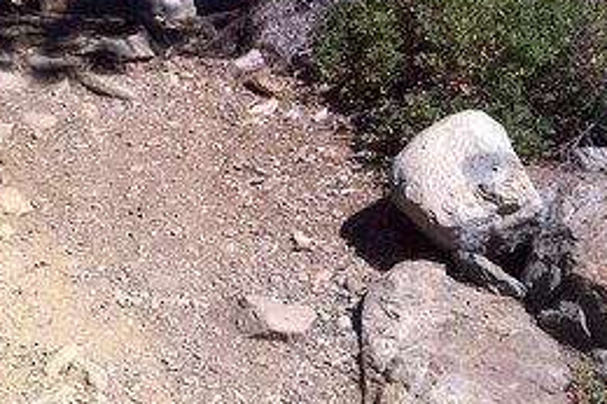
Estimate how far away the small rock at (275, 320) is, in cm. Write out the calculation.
Edge pixels: (234, 311), (315, 323)
Actual span ≈ 30.2 cm
Span in pixels = √((315 − 234)² + (323 − 311)²) = 82 px
Focal length ≈ 1090 px
Depth = focal length × actual span ÷ span in pixels = 1090 × 30.2 ÷ 82 = 401.4 cm
